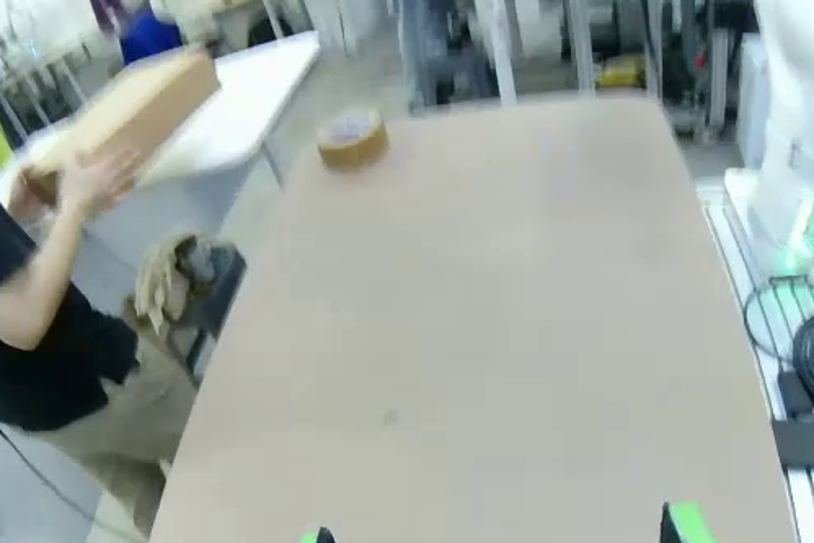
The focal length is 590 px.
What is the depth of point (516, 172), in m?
0.780
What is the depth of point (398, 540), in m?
0.490
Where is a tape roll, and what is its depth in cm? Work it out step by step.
Location: (351, 141)
Edge pixels: (321, 150), (386, 128)
Span in the image = √((386 - 321)² + (150 - 128)²) = 69 px
True span ≈ 10.5 cm
Distance = focal length × true span / span in the image = 590 × 10.5 / 69 = 89.8 cm
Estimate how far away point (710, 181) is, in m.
2.111
